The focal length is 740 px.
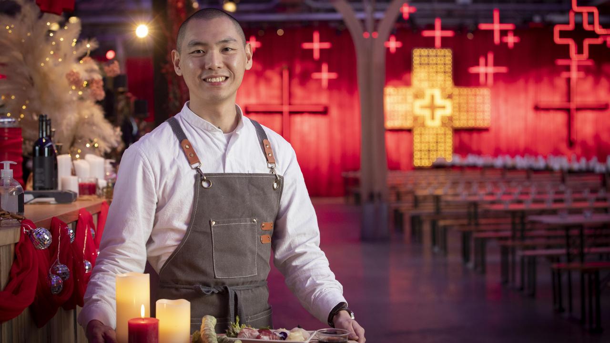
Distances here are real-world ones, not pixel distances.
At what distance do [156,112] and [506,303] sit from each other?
10.7 feet

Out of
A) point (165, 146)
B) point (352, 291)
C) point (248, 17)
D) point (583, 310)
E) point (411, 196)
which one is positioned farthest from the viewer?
point (248, 17)

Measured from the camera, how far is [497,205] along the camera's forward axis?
7438mm

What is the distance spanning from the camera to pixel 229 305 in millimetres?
1797

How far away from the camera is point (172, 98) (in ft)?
19.2

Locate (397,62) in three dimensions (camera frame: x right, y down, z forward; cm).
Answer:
(229, -269, 1838)

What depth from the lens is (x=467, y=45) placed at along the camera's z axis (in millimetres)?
18641

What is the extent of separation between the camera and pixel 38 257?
2139 millimetres

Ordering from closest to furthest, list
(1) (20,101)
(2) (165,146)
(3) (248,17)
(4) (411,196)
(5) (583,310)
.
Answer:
1. (2) (165,146)
2. (1) (20,101)
3. (5) (583,310)
4. (4) (411,196)
5. (3) (248,17)

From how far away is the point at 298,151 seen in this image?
1859cm

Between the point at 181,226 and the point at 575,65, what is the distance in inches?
735

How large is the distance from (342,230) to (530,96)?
9.67 meters

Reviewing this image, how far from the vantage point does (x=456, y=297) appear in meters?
6.39

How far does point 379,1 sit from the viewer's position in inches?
712

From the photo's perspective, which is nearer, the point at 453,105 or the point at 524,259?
the point at 524,259

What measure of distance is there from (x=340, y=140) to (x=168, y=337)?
17.3 metres

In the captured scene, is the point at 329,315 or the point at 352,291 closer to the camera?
the point at 329,315

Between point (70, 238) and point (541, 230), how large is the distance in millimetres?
6275

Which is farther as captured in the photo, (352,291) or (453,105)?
(453,105)

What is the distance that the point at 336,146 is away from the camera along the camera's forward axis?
61.2ft

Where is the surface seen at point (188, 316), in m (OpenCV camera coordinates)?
(-0.22, 0.28, 1.44)

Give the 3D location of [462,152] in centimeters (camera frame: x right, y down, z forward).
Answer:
(400, -48, 1888)

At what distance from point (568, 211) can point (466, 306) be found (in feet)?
6.60
